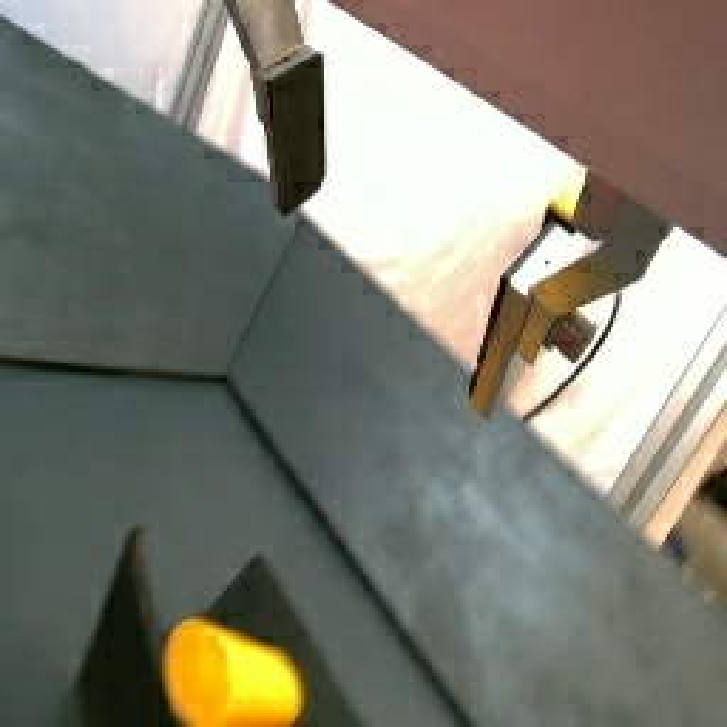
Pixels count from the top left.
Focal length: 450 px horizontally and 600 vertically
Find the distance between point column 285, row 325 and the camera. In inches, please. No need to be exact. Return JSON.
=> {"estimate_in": 21}
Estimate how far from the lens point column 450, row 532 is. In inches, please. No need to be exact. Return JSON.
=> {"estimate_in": 16}
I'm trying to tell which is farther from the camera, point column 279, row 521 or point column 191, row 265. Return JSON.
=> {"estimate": "point column 191, row 265"}
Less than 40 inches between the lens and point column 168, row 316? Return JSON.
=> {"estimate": true}
